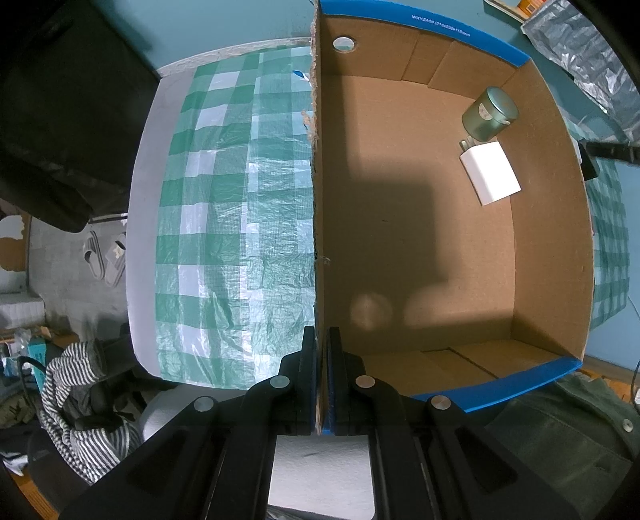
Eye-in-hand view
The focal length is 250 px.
From the camera, how far is the surface at (215, 272)? Roughly is fine. Answer: 8 inches
How far is the surface at (237, 303) from me, looking through this camera? Roughly is fine. Answer: 8 inches
From where the camera stands, is the surface at (417, 463) or the surface at (217, 152) closer? Answer: the surface at (417, 463)
What is the depth value of the surface at (460, 93)? Roughly is fine. Answer: 8 inches
Please report the distance between the lens and the surface at (325, 204). Roughly is fine. Answer: 8 inches
